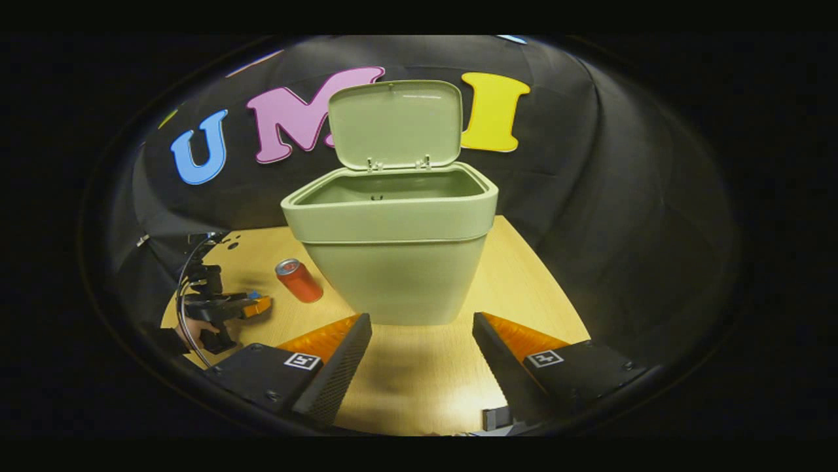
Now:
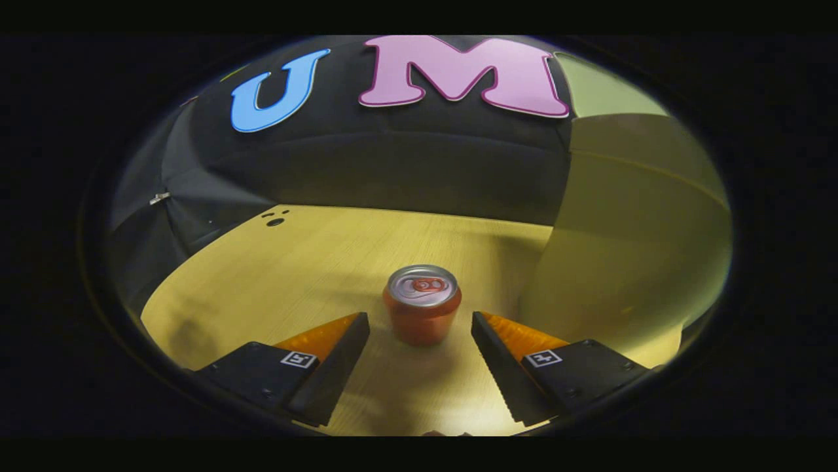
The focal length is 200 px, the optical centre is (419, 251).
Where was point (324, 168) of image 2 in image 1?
[255, 204]
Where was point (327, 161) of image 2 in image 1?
[255, 200]
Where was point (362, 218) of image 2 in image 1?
[283, 234]
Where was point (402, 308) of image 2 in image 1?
[277, 277]
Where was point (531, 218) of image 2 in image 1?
hidden
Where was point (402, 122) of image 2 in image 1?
[287, 169]
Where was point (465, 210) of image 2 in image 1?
hidden
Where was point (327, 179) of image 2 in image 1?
[259, 211]
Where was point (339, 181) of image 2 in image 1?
[266, 211]
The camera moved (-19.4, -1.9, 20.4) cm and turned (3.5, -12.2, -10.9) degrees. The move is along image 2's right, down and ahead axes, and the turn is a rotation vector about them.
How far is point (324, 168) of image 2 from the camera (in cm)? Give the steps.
Match in image 1: (255, 204)
Lens distortion: too large to triangulate
Depth by eye: about 42.2 cm
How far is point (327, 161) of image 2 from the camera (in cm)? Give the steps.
Match in image 1: (255, 200)
Lens distortion: too large to triangulate
Depth by eye: about 40.1 cm
